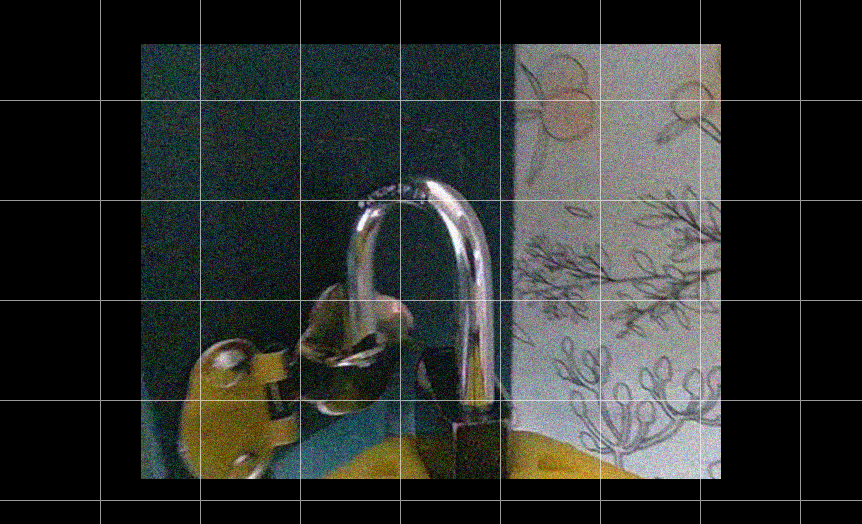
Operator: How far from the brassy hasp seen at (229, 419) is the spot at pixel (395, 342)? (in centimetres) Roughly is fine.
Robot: 3 centimetres
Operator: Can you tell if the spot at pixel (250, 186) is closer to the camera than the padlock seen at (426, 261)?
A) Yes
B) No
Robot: A)
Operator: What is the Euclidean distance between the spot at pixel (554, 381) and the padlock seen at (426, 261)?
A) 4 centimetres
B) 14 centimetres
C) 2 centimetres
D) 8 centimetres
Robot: A)
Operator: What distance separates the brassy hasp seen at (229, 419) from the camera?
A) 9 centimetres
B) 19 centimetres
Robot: A)
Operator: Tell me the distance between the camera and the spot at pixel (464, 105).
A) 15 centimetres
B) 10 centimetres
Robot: B)
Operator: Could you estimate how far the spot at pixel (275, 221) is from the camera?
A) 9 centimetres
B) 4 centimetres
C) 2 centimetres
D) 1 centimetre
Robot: A)
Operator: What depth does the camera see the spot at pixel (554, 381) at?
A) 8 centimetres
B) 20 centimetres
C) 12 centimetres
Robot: C)
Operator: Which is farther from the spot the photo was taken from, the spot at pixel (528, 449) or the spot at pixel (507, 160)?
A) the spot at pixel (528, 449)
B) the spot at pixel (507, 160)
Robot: B)
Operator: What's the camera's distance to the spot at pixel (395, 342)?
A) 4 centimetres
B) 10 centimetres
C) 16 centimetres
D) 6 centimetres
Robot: B)
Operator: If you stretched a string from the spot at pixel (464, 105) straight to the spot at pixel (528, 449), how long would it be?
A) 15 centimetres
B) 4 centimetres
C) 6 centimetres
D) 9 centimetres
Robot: C)
